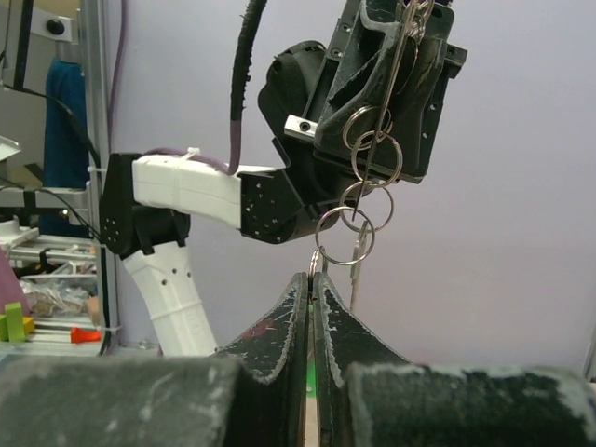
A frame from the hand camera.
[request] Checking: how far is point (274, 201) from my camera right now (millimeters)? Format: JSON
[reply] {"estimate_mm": 331}
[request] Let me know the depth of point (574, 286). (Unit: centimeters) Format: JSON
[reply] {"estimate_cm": 78.9}
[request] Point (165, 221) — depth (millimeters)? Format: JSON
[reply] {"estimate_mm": 502}
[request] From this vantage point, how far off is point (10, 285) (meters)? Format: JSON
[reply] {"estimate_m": 0.865}
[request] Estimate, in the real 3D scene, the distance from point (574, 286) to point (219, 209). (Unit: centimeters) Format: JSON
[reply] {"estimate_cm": 77.2}
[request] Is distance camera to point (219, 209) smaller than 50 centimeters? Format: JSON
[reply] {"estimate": true}
